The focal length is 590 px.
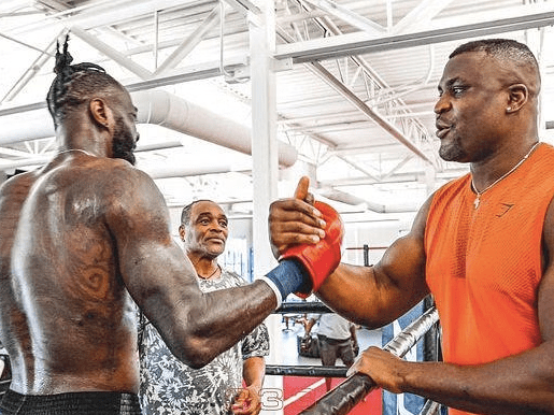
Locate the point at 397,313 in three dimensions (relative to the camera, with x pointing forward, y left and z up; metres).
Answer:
(1.77, -0.37, -0.32)

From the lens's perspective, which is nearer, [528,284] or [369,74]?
[528,284]

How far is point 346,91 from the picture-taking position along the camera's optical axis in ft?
20.7

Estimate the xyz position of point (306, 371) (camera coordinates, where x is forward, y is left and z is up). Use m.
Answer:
(2.36, -0.12, -0.66)

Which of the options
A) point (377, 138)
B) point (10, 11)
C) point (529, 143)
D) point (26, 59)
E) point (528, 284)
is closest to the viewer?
point (528, 284)

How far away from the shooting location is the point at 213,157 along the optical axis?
884 centimetres

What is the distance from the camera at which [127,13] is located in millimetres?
4719

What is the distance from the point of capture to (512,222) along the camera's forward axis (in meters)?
1.31

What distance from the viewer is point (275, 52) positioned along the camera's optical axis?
14.5 feet

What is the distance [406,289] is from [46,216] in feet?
3.45

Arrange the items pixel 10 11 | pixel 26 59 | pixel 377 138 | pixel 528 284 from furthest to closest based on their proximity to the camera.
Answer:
pixel 377 138, pixel 26 59, pixel 10 11, pixel 528 284

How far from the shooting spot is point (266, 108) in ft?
14.5

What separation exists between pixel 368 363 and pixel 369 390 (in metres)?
0.08

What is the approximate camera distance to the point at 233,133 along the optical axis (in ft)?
21.1

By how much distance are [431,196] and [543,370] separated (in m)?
0.68

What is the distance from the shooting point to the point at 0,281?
1677 millimetres

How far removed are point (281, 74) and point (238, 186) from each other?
922cm

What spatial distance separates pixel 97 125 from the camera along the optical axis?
6.01 ft

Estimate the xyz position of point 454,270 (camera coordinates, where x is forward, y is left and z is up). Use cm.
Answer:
(144, -44, -16)

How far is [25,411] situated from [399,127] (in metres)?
8.34

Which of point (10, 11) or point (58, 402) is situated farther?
point (10, 11)

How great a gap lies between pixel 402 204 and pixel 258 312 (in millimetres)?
14154
